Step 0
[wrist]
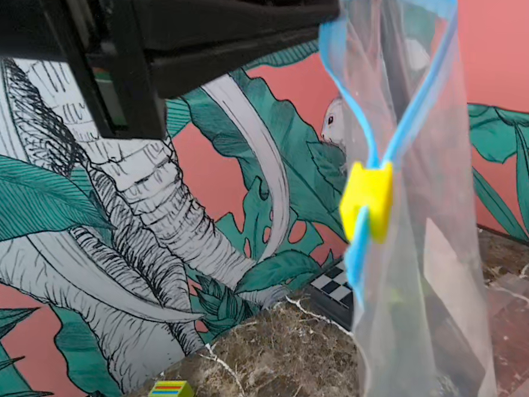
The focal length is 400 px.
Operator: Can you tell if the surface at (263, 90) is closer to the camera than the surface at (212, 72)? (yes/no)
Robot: No.
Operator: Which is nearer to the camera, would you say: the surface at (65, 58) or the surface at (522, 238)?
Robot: The surface at (65, 58).
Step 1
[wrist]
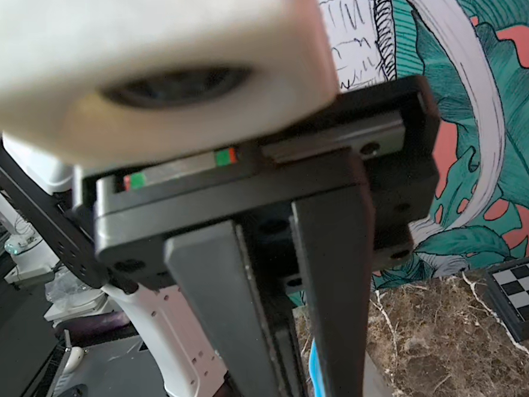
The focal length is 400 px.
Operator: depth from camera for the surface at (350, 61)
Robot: About 62.4 cm.
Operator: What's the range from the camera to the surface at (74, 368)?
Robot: About 88.3 cm.
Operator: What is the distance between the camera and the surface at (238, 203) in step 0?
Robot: About 73.3 cm.
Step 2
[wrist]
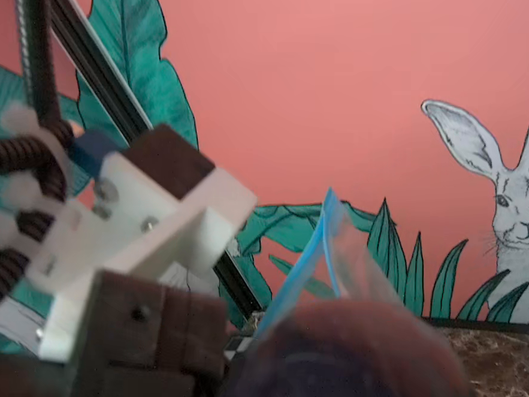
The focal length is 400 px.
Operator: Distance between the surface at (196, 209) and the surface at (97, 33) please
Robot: About 61.6 cm.
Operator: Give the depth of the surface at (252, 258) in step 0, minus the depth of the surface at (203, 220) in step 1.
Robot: 65.3 cm.
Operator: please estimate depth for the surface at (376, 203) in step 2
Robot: About 53.7 cm.
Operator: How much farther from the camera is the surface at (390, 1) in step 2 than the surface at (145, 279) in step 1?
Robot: 29.1 cm.
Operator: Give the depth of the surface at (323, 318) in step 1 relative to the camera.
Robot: About 10.1 cm.
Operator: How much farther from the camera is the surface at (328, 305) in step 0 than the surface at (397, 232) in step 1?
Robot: 49.0 cm.
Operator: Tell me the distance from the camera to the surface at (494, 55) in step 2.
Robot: About 37.8 cm.
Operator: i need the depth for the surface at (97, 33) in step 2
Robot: About 67.6 cm.
